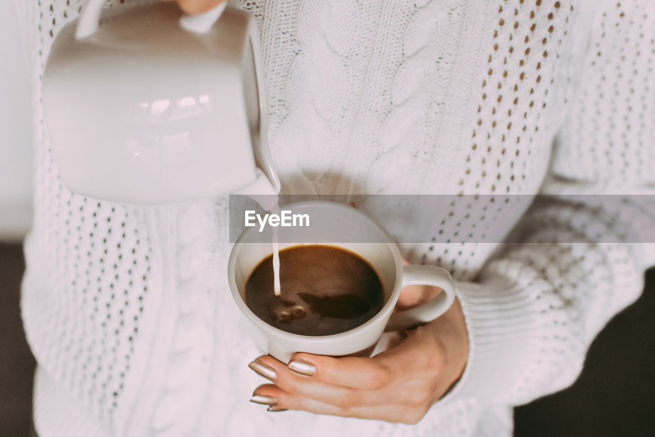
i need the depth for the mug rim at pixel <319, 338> 0.240 m
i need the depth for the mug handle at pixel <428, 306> 0.288 m
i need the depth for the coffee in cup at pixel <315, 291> 0.303 m
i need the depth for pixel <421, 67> 0.303 m
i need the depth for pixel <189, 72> 0.171 m
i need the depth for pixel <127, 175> 0.179 m
